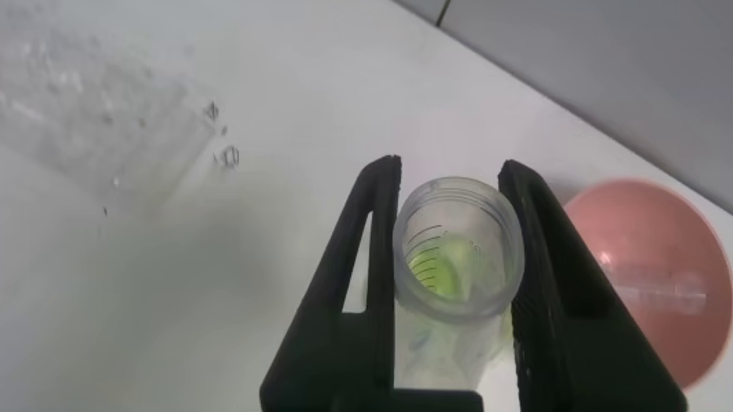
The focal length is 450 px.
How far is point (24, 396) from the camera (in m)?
0.284
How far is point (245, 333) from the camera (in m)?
0.315
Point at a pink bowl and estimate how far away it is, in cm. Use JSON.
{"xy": [648, 235], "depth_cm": 35.2}
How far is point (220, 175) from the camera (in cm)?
33.3
